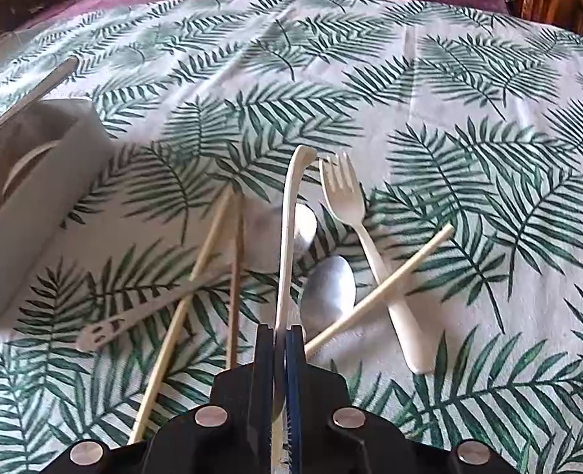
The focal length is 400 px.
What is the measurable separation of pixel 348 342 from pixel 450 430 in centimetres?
7.3

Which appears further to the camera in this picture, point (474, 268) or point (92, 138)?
point (92, 138)

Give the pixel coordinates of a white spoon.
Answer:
[289,230]

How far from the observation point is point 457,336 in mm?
201

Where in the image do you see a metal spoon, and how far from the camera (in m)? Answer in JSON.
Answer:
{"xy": [331, 286], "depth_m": 0.220}

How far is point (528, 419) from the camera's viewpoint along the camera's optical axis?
165mm

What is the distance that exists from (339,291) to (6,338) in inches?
9.08

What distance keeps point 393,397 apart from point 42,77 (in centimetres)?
64.0

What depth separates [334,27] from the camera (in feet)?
1.516

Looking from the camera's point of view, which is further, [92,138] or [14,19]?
[14,19]

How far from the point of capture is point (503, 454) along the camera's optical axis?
0.516 ft

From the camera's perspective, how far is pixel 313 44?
0.432 m

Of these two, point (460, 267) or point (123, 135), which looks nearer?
point (460, 267)

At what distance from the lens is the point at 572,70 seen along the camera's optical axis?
1.245 ft

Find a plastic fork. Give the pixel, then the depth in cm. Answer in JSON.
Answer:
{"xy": [371, 249], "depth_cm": 23.4}

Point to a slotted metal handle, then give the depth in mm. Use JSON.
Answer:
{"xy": [139, 314], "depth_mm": 222}

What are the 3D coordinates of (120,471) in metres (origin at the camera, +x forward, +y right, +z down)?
(0.067, -0.035, 0.049)

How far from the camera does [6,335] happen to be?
22.3 cm

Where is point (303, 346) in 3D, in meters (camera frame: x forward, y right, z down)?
(0.110, 0.003, 0.031)

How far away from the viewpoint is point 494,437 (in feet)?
0.537

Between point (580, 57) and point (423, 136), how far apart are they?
356 millimetres
